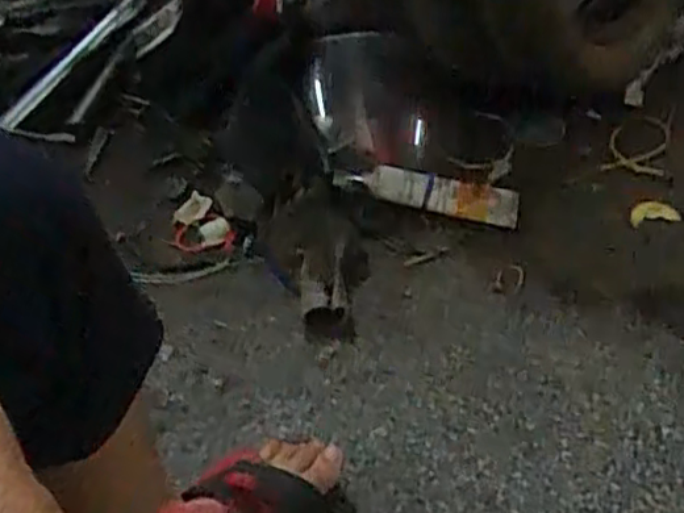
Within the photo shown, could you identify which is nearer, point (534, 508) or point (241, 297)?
point (534, 508)

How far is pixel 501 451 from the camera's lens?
756 millimetres

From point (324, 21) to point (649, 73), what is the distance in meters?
0.384

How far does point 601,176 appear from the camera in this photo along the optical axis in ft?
3.205

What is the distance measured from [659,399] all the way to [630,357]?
0.161 ft

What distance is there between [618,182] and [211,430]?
52.7 centimetres

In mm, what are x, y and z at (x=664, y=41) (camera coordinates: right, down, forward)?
(355, -237, 953)

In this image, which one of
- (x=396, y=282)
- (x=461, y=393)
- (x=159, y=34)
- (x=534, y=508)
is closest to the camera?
(x=534, y=508)

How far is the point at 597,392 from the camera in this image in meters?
0.791

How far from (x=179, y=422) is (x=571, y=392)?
368 mm

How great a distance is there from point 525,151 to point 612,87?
0.522 feet

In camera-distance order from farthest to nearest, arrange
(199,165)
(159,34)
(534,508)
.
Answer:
(159,34), (199,165), (534,508)

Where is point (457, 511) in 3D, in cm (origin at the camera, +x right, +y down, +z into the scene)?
(9.7, 21.5, 72.5)

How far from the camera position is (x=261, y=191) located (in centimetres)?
100.2

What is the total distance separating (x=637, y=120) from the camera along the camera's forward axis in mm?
1059

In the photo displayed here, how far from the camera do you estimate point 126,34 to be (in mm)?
1229

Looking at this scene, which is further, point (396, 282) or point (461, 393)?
point (396, 282)

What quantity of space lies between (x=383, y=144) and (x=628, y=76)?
31.0 cm

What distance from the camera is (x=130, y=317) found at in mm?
1013

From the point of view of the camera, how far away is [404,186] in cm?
97.2

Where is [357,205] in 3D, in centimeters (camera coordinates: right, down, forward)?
(1.7, -5.7, 96.9)

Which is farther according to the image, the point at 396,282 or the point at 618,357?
the point at 396,282

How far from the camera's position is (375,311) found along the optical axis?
2.883 feet
